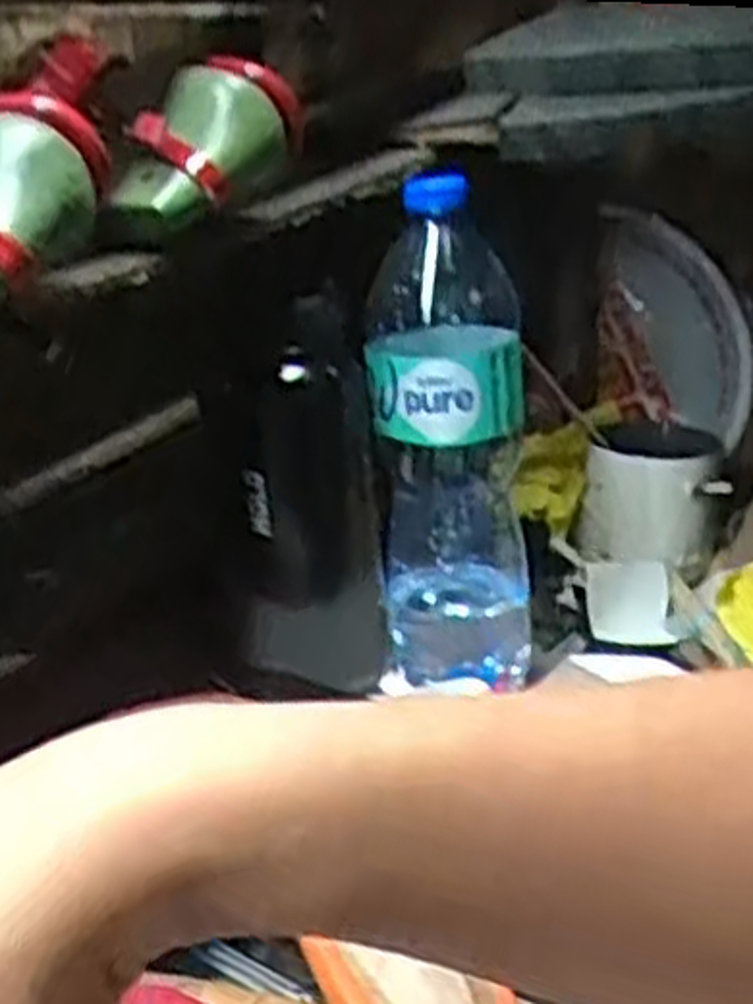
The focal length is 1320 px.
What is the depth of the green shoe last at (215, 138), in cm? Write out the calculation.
Edges: (106, 200), (300, 103)
Physical size: about 9.4 cm
Size in pixels = sqrt((300 - 106)^2 + (200 - 103)^2) = 217 px
Depth = focal length * physical size / size in pixels = 1320 * 9.4 / 217 = 57.2 cm
